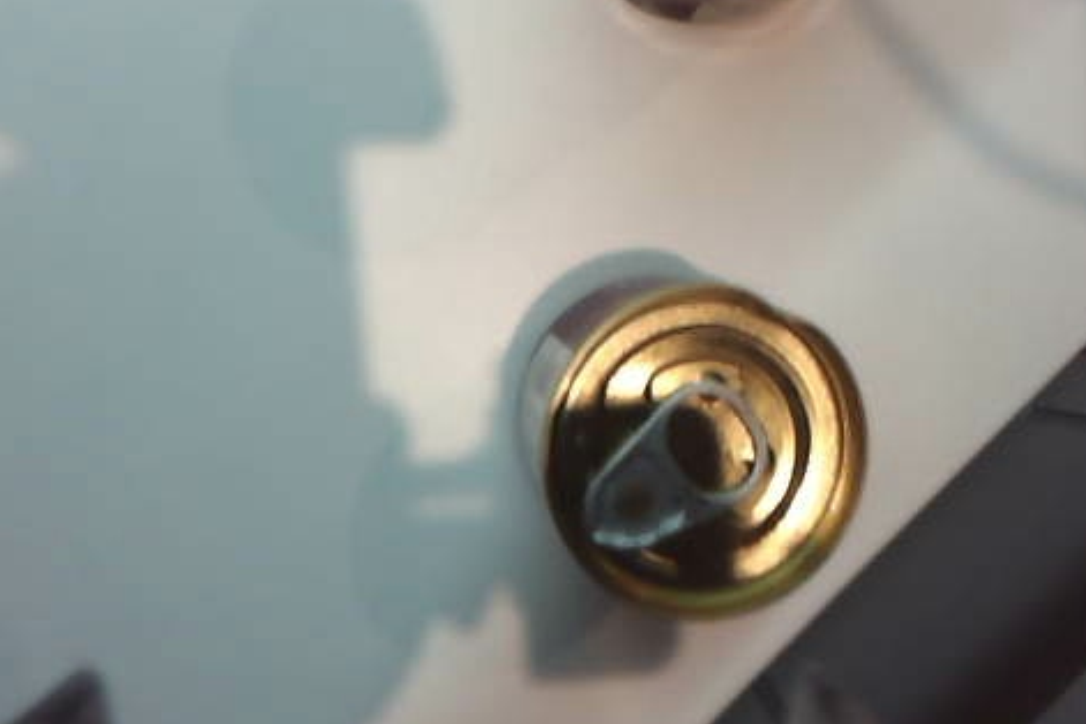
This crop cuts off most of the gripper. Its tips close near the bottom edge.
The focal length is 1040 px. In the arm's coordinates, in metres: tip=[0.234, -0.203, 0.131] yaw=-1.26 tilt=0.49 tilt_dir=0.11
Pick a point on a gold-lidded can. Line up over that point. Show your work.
Gold-lidded can: pixel (692, 420)
Spot straight below the gripper: (439, 474)
Gap right in the picture ≈ 0.041 m
Gap up in the picture ≈ 0.015 m
Picture right, in the arm's axes = (cos(yaw), sin(yaw)) = (cos(-1.26), sin(-1.26)) = (0.306, -0.952)
Picture up, in the arm's axes = (-sin(yaw), cos(yaw)) = (0.952, 0.306)
Move = gap right × picture right + gap up × picture up = 0.041 × (0.306, -0.952) + 0.015 × (0.952, 0.306) = (0.027, -0.034) m
New position = tip + move = (0.234, -0.203) + (0.027, -0.034) = (0.261, -0.237) m
Length of the move = √(0.027² + (-0.034)²) = 0.043 m
Lined up before the move (within 0.02 m)? 0.043 ≥ 0.02, so no
